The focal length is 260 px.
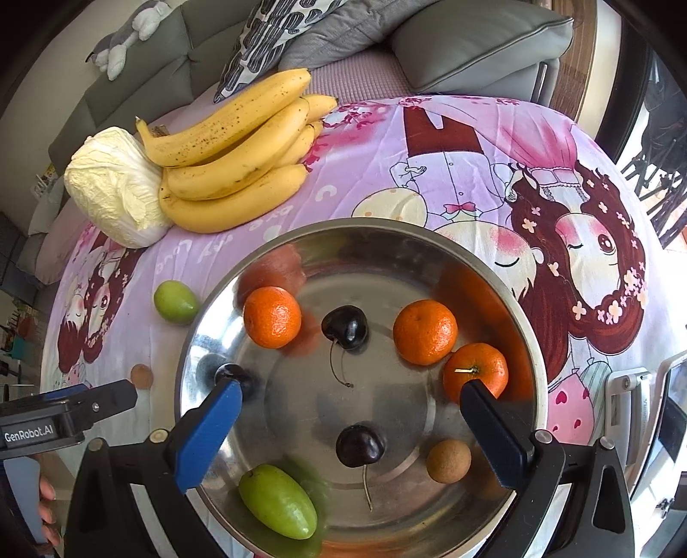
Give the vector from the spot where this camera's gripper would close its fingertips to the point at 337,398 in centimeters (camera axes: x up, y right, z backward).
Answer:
(-2.5, -0.8, -3.4)

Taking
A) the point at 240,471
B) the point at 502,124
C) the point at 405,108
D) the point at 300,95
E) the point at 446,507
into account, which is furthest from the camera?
the point at 405,108

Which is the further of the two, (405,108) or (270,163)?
(405,108)

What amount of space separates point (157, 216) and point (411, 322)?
29.6 centimetres

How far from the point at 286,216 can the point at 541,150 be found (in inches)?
11.14

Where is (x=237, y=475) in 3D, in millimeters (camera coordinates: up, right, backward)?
(-124, -80, -147)

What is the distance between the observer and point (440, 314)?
137mm

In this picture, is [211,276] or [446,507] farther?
[211,276]

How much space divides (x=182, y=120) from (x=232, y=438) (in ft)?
2.45

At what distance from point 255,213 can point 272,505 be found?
0.793 feet

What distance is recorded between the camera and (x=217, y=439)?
3.11 inches

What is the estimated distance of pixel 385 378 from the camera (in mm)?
161

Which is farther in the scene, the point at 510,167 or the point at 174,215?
the point at 174,215

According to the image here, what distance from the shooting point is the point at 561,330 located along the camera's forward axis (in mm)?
137

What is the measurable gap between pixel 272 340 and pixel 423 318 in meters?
0.09

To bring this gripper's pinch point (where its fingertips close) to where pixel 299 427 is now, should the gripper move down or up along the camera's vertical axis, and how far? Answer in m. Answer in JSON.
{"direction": "down", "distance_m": 0.047}

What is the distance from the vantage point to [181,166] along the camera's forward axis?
0.650ft

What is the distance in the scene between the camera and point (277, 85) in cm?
16.5

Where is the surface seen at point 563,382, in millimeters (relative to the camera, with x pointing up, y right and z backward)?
(-53, 143, -126)

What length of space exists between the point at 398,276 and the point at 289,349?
0.09 metres

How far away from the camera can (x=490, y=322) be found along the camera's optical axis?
14.2cm

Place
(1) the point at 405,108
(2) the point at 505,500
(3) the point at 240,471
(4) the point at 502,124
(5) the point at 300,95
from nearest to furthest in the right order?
1. (2) the point at 505,500
2. (3) the point at 240,471
3. (5) the point at 300,95
4. (4) the point at 502,124
5. (1) the point at 405,108

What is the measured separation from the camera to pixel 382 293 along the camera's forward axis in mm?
180

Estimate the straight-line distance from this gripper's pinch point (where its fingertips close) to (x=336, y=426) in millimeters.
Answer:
51

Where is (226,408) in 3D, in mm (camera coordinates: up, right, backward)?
(-41, -48, -90)

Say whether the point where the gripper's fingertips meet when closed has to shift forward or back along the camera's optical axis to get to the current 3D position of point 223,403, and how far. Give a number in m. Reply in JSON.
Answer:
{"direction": "back", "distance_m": 0.041}

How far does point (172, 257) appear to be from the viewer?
0.24 metres
